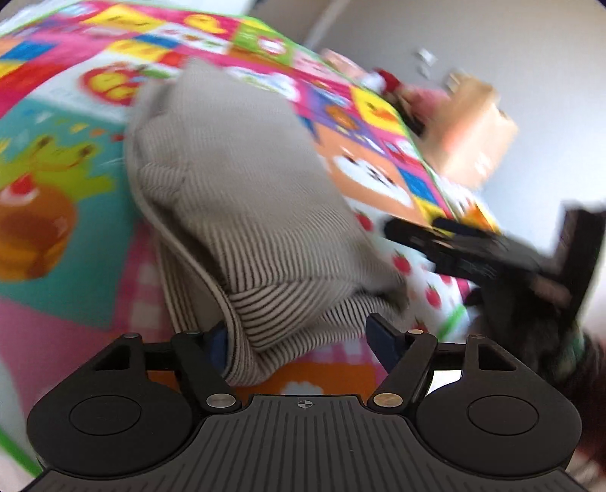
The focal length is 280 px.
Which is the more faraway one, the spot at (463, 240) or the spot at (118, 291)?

The spot at (463, 240) is farther.

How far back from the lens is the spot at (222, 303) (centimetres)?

Roughly 13.0 cm.

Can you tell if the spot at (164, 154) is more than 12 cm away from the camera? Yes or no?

yes

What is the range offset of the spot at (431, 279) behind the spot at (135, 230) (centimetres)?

The spot at (431, 279) is farther by 16.2 cm.

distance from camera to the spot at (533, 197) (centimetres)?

Close to 101.1 cm.

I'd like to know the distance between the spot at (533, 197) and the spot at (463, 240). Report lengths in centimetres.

Around 131.3 cm.

